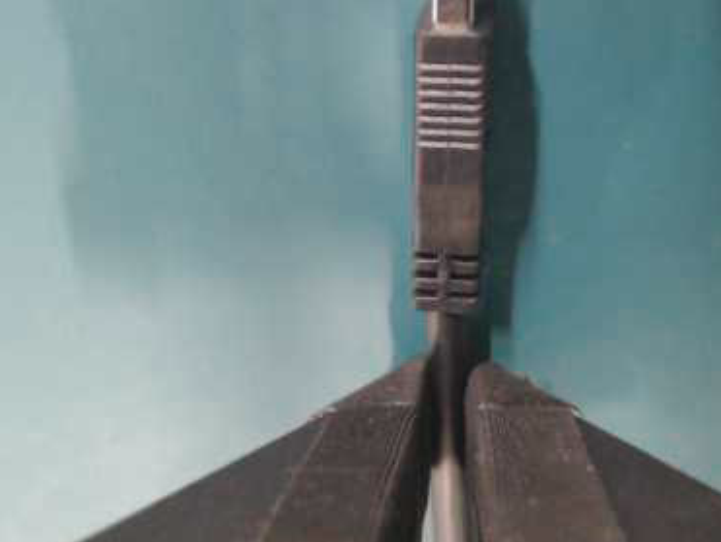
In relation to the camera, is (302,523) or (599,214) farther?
(599,214)

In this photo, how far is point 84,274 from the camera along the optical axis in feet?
0.513

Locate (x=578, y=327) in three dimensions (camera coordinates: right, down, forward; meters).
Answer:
(0.027, 0.007, 0.153)

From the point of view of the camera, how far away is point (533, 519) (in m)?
0.092

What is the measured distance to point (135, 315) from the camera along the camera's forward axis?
15.8cm

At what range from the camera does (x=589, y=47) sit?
13.9 cm

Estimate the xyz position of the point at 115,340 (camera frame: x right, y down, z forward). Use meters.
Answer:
(-0.030, 0.009, 0.160)

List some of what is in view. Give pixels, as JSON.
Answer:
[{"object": "USB cable", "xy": [451, 168]}]

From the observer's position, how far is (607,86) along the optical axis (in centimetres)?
14.1

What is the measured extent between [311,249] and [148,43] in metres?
0.030

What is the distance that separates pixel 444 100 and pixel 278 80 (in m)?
0.020

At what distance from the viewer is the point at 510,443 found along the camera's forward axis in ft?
0.374

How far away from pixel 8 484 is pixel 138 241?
1.63 inches

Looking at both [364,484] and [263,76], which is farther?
[263,76]

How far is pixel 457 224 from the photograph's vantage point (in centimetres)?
15.5

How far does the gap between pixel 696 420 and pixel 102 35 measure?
0.278 feet

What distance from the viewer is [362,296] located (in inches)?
6.06
